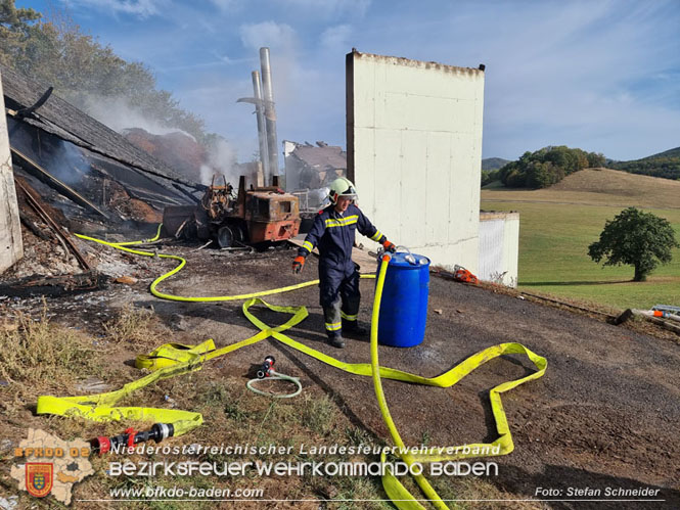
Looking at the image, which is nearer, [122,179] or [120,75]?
[122,179]

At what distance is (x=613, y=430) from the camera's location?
11.2 feet

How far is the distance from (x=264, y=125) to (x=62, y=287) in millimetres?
20402

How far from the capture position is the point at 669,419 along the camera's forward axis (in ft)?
11.9

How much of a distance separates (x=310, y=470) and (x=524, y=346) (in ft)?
10.3

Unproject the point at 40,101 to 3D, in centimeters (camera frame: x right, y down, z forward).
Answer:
(-958, -490, 1360)

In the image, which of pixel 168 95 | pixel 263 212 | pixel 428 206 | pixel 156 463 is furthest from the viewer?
pixel 168 95

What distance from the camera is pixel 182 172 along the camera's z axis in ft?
79.9

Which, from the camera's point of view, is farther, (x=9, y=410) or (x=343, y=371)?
(x=343, y=371)

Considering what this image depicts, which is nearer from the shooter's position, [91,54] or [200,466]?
[200,466]

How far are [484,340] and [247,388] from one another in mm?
3014

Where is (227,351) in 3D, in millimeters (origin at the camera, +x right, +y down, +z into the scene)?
(-1165, 996, 4406)

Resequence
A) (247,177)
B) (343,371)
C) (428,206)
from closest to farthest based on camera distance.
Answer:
(343,371), (247,177), (428,206)

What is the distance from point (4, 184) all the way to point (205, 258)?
377 cm

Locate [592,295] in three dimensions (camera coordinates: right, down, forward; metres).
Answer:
(8.93, 1.45, 15.05)

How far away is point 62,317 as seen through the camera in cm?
521

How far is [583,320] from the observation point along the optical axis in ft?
20.6

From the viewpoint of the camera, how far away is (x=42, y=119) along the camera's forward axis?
1445 cm

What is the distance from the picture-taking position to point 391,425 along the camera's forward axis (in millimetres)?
3025

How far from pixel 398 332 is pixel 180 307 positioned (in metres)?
3.11

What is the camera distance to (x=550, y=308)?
691 cm

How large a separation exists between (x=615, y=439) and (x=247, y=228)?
26.8 ft

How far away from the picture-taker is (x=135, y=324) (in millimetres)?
4754
